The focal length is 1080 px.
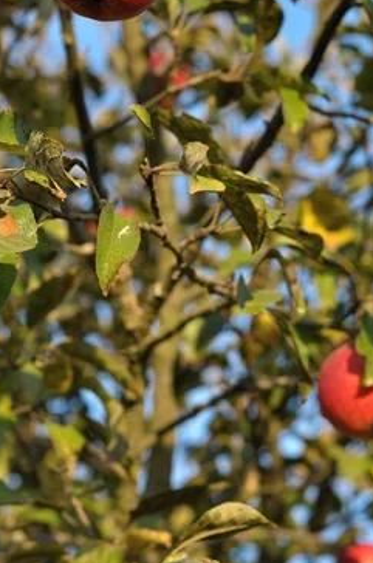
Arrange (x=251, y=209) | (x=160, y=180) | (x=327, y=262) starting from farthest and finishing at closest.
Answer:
(x=160, y=180) > (x=327, y=262) > (x=251, y=209)

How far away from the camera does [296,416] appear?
3496mm

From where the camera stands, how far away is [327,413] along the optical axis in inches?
95.2

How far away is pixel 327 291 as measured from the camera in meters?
2.59

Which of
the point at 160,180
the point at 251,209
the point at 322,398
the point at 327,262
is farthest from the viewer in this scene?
the point at 160,180

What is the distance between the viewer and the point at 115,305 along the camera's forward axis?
2370 millimetres

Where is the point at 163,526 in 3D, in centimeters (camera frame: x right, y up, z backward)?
(-5, -56, -250)

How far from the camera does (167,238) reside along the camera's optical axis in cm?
173

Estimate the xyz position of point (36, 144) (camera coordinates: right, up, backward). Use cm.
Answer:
(-19, 18, -138)

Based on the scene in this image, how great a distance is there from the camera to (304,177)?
12.2 feet

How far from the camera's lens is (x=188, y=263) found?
1.95 m

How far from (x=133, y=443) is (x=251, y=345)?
59 centimetres

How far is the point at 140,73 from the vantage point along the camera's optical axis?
3.20 m

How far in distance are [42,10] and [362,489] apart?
2167 mm

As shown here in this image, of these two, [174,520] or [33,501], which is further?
[174,520]

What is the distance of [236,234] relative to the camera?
3.37 m

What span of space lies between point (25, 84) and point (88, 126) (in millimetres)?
825

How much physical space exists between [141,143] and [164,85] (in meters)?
1.49

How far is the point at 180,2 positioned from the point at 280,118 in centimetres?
44

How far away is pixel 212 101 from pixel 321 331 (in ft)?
2.18

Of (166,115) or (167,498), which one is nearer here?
(166,115)

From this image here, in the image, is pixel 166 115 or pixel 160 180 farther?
pixel 160 180

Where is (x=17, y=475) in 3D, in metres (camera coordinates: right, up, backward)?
(-0.58, -0.67, -3.77)
